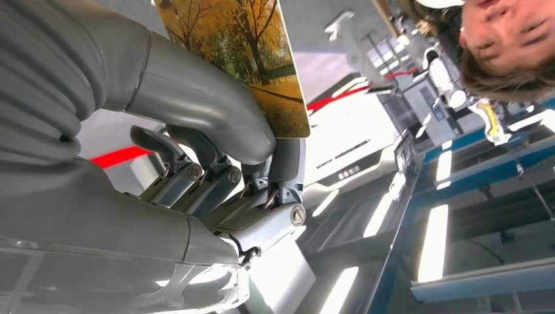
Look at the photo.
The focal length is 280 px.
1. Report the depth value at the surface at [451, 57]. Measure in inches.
66.6 in
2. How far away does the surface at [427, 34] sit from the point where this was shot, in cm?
182.6 cm
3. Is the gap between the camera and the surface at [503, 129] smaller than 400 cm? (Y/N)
Y
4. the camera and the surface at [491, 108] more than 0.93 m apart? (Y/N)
Y
